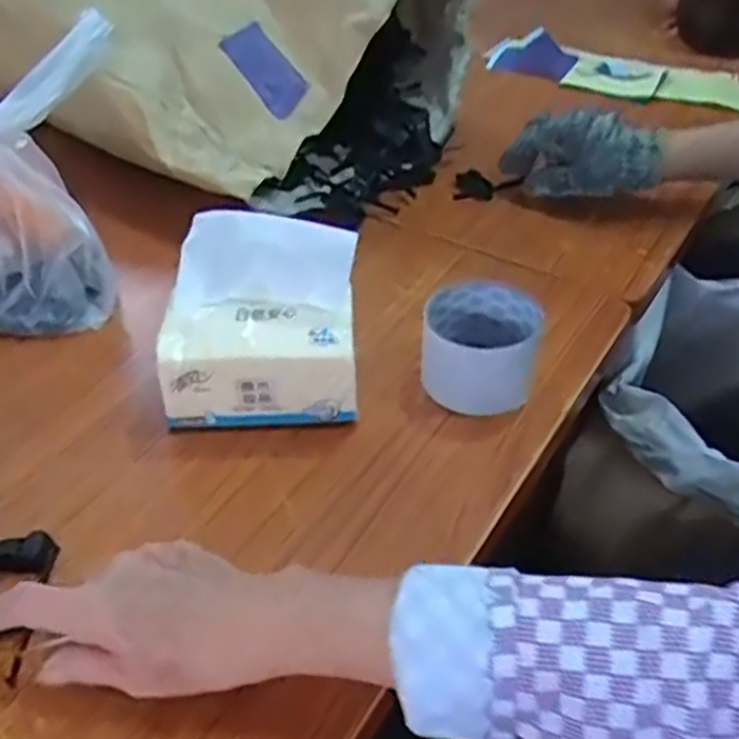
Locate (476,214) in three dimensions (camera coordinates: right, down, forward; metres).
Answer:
(0.103, -0.150, 0.752)

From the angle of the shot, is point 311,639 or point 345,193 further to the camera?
point 345,193

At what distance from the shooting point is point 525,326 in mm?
576

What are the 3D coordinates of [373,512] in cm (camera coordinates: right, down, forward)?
(0.2, 9.2, 50.3)

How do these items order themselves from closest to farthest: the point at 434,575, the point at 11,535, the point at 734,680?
the point at 734,680, the point at 434,575, the point at 11,535

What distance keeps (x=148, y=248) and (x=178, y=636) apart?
485mm

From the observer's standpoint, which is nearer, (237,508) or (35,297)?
(237,508)

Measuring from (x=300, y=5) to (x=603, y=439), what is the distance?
0.511 meters

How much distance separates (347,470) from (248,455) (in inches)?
2.69

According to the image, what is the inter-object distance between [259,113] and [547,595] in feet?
1.855

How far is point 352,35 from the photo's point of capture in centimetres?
75.1

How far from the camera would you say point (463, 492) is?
49.8 centimetres

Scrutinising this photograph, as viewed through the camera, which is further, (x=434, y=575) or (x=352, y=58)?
(x=352, y=58)

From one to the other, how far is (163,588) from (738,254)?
0.808 meters

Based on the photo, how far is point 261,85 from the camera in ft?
2.507

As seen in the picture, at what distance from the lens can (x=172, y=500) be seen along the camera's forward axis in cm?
50.3

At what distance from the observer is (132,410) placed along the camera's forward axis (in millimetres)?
557

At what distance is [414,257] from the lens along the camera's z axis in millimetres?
713

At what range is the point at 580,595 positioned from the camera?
344mm

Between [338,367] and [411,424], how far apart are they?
0.073m

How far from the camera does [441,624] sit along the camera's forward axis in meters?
0.346

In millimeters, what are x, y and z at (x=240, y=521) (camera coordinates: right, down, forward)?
(-82, 97, 497)

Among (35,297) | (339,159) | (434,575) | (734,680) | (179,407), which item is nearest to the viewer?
(734,680)
